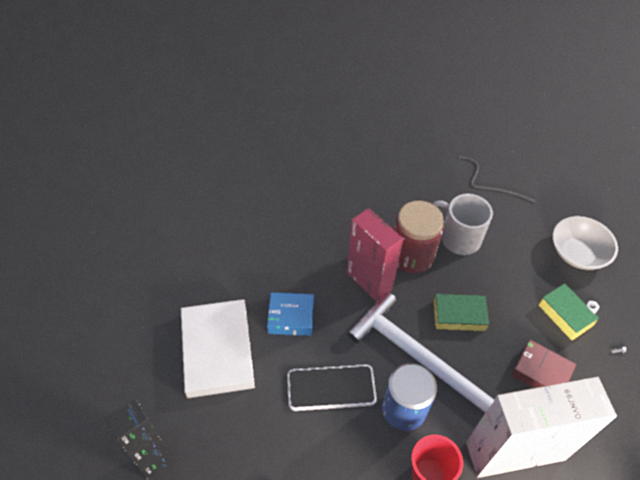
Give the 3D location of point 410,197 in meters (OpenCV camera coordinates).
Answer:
(0.191, -0.090, 1.327)

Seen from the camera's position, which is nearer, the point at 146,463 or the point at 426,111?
the point at 146,463

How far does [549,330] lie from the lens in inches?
45.37

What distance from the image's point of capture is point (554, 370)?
107.7 cm

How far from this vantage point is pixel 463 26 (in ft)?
5.46

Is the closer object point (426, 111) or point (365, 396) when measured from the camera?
point (365, 396)

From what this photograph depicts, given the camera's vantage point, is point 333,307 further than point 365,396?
Yes

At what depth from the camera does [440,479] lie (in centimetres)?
99.4

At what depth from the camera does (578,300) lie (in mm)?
1155

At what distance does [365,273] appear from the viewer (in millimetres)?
1151

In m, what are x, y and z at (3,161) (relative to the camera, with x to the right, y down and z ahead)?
(-0.688, -0.171, 1.366)

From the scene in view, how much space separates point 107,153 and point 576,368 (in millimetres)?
1048

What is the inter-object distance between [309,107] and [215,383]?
713 millimetres

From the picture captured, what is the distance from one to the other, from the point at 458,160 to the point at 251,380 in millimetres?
677

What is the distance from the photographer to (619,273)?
1.23 m

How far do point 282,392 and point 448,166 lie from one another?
625 millimetres

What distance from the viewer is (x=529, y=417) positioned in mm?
844

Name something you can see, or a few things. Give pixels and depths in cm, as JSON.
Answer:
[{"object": "box", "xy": [290, 314], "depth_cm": 112.9}, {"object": "jar", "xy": [418, 235], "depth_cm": 111.9}]
